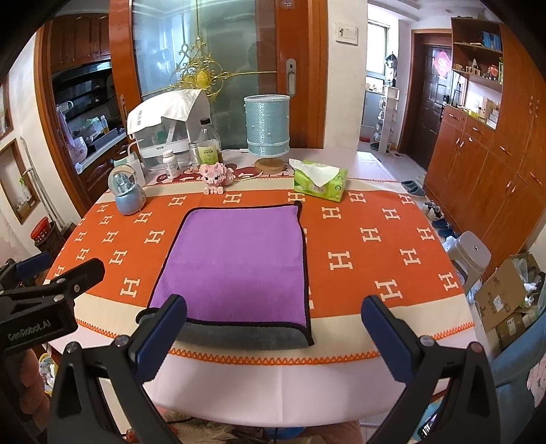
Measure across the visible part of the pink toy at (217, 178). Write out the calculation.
Actual size ≈ 9.4 cm
Endpoints: (202, 180), (234, 176)
Apparent size = √((234 − 202)² + (180 − 176)²) = 32 px
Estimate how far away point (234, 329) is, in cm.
29.2
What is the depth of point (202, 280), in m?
0.37
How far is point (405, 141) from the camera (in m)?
2.60
